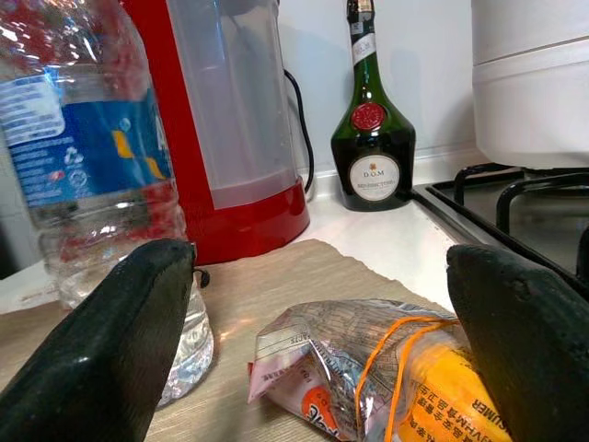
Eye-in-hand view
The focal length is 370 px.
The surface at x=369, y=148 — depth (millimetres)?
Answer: around 426 mm
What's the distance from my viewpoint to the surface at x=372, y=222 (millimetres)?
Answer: around 424 mm
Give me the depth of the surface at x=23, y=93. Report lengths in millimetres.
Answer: around 129 mm
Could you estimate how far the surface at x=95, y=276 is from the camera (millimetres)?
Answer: around 149 mm
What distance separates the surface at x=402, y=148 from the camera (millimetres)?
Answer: around 424 mm
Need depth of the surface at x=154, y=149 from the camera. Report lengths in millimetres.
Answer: around 153 mm
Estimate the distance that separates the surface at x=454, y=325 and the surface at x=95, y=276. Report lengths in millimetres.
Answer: around 132 mm
